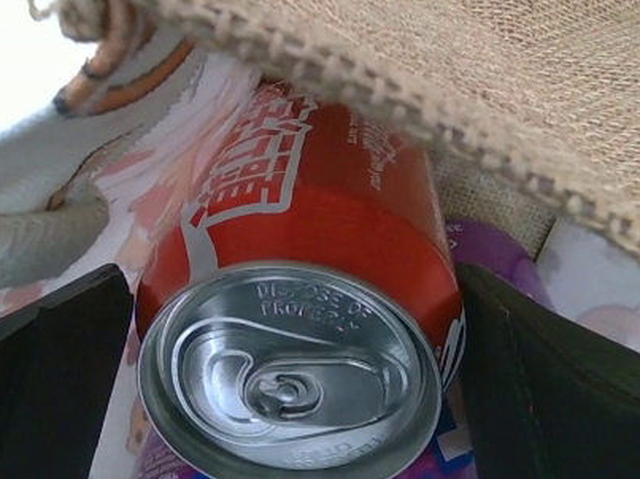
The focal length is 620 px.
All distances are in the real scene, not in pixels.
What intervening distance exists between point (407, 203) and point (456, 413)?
4.7cm

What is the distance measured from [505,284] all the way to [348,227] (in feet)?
0.12

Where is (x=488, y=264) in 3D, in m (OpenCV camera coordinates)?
(0.051, 0.007, 0.191)

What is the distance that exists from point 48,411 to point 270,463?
0.137 feet

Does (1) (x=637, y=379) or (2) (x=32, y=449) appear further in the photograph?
(2) (x=32, y=449)

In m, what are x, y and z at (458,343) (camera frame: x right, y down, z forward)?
(0.026, 0.019, 0.118)

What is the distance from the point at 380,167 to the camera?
121 mm

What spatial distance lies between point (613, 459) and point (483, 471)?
56 mm

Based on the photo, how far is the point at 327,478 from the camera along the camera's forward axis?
12.2cm

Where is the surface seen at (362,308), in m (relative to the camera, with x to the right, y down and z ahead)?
(0.007, 0.011, 0.104)

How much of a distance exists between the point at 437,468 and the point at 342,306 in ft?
0.16

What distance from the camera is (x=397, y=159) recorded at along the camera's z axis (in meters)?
0.13

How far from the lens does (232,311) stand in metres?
0.11

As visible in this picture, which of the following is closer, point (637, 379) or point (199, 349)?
point (637, 379)

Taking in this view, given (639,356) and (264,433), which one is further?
(264,433)

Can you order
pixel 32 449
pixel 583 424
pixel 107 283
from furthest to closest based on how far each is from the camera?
pixel 107 283 > pixel 32 449 > pixel 583 424

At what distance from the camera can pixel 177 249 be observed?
0.11 m

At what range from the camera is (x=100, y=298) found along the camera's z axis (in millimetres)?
130

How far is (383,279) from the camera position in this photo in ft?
0.34

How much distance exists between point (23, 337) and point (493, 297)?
81 mm

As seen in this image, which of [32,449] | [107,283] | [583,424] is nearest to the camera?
[583,424]

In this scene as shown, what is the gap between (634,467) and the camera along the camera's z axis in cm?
6.5

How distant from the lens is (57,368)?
0.11 m
